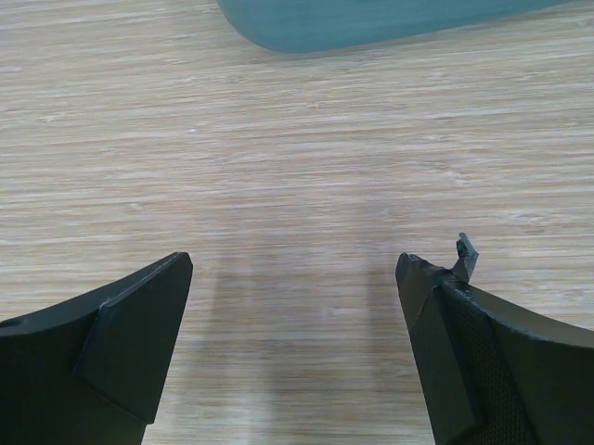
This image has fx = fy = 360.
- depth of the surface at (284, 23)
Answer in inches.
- approximately 8.7 inches
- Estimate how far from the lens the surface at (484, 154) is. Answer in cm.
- approximately 19.9 centimeters
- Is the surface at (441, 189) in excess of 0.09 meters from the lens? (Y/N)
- Y
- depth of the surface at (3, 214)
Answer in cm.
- approximately 21.7 centimeters
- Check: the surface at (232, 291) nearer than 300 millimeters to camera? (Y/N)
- Y
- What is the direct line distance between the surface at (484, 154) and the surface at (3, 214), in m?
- approximately 0.284 meters
